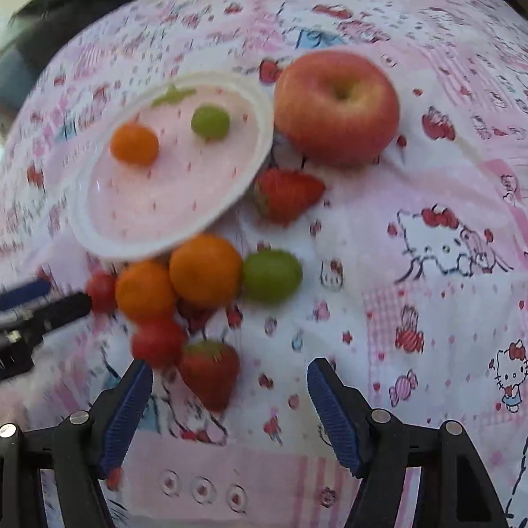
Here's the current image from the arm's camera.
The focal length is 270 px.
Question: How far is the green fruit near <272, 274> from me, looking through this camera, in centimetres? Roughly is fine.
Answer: I'd say 14 centimetres.

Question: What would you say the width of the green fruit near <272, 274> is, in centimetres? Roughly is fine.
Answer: Around 3 centimetres across.

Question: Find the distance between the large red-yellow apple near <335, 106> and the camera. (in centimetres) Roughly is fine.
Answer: It's roughly 11 centimetres from the lens.

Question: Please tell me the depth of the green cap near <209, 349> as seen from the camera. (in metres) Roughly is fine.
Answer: It's 0.14 metres away.

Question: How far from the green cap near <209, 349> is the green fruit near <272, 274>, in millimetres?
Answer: The distance is about 50 millimetres.

